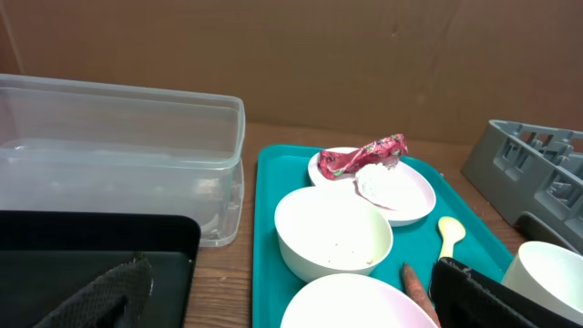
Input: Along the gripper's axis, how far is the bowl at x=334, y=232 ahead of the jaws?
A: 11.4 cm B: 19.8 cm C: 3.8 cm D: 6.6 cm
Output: B
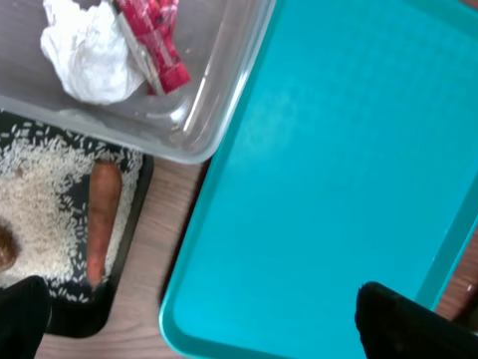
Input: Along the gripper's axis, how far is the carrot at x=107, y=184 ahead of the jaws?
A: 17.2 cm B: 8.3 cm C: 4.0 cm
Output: A
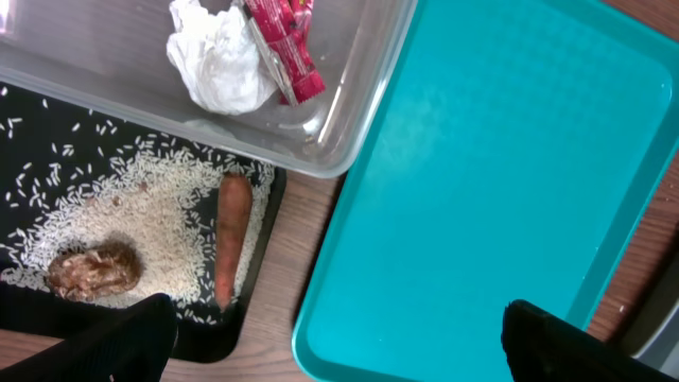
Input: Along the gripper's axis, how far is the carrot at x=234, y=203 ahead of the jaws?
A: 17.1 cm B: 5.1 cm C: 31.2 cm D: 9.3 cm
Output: A
